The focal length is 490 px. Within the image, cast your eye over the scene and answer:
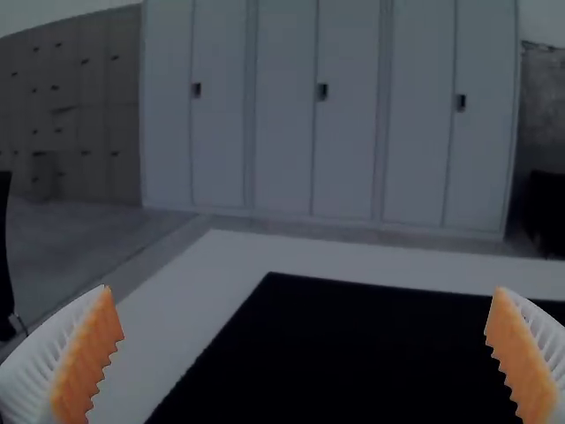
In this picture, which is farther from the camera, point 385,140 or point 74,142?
point 74,142

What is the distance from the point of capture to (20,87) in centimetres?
370.9

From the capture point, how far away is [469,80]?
3.01 meters

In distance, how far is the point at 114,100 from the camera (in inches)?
141.93

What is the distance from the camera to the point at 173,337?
661mm

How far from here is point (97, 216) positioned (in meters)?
3.64

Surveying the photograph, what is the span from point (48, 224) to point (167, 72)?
5.062 ft

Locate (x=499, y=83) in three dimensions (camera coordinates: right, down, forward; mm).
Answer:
(1304, -936, 2966)

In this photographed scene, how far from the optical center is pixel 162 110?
3568mm

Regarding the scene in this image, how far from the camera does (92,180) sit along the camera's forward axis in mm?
3832

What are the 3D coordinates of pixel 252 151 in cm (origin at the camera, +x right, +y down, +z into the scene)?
(-40.6, -50.2, 349.7)

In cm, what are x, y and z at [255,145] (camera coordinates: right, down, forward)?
(-37.9, -54.5, 347.9)

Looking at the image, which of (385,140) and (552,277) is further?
(385,140)

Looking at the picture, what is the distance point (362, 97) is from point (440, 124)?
1.835 feet

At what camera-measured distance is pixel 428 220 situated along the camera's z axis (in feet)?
11.03

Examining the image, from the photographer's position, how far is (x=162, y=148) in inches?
143.63

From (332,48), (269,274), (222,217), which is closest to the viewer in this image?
(269,274)

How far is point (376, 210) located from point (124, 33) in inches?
97.35

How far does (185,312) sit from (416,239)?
2.68 metres

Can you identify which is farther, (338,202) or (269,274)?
(338,202)

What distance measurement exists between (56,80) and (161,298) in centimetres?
374.4

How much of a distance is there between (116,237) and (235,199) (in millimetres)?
954

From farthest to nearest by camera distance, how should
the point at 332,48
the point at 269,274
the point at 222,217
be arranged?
the point at 222,217 → the point at 332,48 → the point at 269,274
